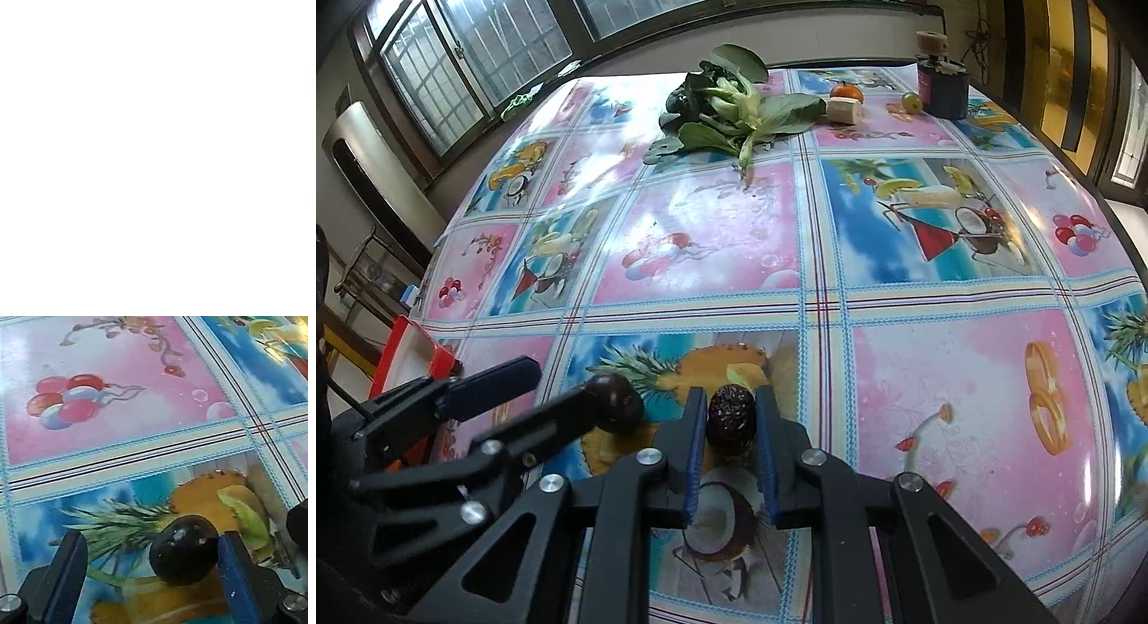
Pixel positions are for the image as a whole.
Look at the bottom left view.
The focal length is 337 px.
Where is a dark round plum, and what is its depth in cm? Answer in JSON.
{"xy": [182, 554], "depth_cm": 12.0}
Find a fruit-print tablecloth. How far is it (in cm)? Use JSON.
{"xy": [101, 365], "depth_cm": 20.0}
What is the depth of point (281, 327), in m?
0.251
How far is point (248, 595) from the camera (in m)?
0.082
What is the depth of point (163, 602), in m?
0.128
